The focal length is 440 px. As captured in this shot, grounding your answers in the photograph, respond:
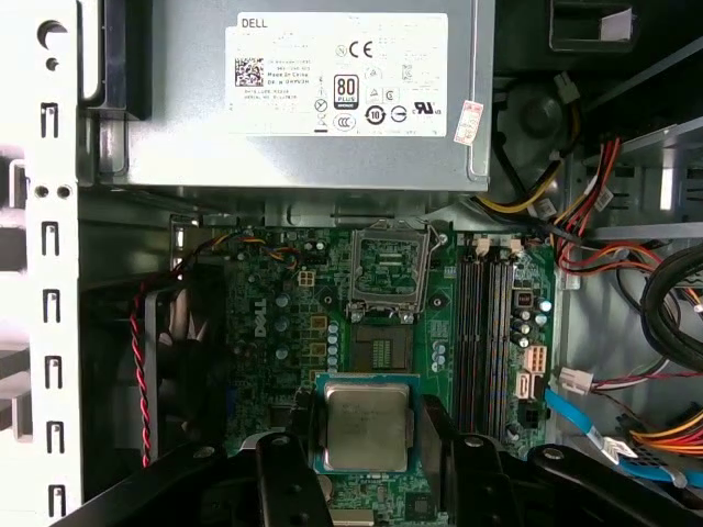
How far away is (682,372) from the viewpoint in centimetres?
24.7

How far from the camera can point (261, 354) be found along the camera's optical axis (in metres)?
0.302

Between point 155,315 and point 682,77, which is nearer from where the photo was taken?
point 155,315

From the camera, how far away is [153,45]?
0.151 meters

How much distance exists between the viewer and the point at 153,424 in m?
0.156

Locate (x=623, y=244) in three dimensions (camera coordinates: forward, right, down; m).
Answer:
(0.273, 0.174, -0.017)

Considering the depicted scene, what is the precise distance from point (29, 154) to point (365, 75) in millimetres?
114

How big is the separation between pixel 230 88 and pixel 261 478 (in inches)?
4.98

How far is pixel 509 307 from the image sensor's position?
29.5 centimetres

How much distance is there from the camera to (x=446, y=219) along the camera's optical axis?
0.306 meters

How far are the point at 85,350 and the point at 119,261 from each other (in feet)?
0.191

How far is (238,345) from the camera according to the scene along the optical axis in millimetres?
300

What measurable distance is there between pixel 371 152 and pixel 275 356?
0.619 ft

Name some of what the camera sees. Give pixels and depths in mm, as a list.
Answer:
- open socket [379,349]: 300 mm
- grey power-supply box [298,99]: 153 mm
- cpu [365,426]: 156 mm
- motherboard [287,331]: 301 mm

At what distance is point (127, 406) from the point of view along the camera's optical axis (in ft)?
0.519

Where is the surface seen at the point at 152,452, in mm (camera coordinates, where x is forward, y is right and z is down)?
(155, -71, 65)

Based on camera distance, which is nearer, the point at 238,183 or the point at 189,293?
the point at 238,183

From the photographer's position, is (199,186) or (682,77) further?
(682,77)
